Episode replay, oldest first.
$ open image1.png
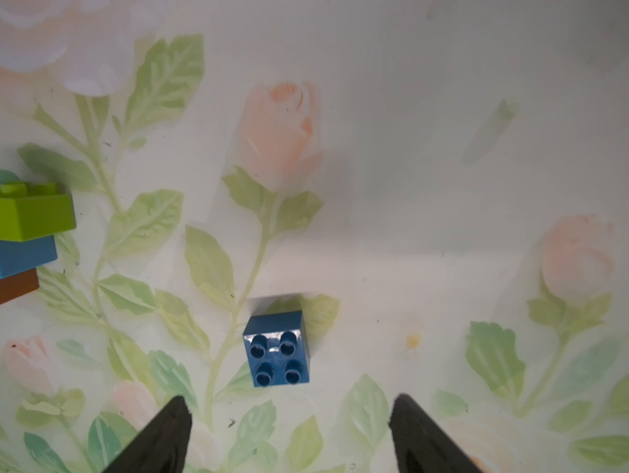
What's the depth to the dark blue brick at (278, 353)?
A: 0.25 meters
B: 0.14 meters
B
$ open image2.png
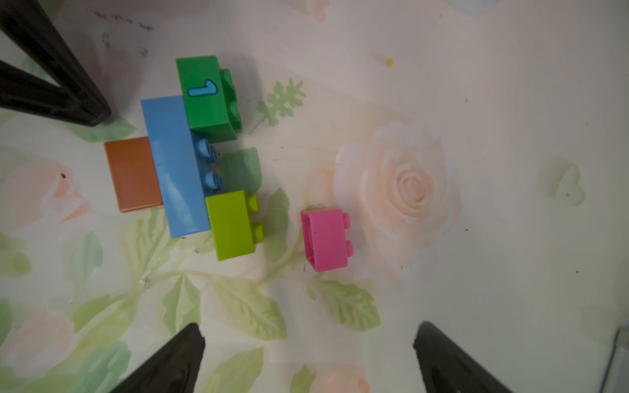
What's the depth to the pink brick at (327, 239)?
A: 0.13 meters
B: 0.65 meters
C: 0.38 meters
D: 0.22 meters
A
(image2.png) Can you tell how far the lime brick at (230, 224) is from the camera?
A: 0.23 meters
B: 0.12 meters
B
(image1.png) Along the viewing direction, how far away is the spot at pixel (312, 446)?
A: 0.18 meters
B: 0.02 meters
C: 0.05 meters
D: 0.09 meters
A
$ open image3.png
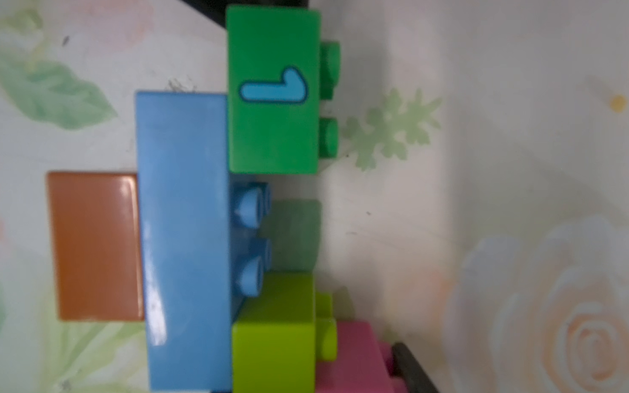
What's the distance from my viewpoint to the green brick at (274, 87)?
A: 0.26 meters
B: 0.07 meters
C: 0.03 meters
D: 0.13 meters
B
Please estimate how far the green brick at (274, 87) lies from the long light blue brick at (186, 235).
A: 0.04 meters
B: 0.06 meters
A
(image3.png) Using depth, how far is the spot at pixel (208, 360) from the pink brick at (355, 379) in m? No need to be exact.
0.04 meters
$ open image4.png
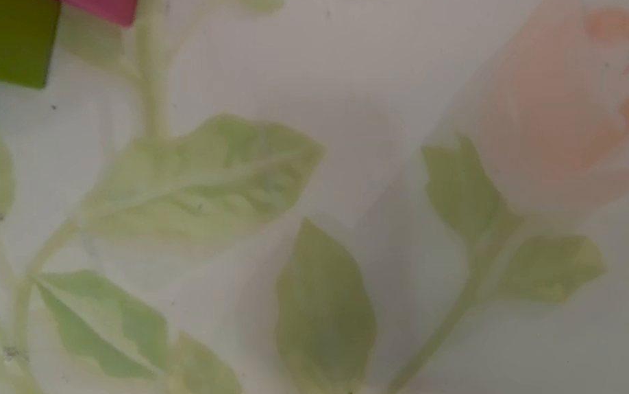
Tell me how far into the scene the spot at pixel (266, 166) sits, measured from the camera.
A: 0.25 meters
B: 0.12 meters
B
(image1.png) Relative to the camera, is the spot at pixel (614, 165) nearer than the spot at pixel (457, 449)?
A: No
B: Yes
A
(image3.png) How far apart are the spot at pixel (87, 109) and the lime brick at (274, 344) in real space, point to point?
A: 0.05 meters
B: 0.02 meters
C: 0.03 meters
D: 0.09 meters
D
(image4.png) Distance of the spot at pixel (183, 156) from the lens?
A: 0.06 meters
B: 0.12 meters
B
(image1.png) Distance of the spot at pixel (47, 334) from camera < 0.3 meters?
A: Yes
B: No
A
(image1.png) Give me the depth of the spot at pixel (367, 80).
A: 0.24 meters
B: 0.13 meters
B
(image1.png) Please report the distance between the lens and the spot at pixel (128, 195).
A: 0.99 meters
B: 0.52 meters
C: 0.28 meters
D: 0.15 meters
D
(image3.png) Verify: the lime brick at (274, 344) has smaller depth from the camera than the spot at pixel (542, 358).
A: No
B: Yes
B
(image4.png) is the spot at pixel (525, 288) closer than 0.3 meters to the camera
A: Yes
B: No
A
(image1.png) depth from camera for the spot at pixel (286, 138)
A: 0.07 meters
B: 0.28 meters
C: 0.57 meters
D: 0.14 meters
D
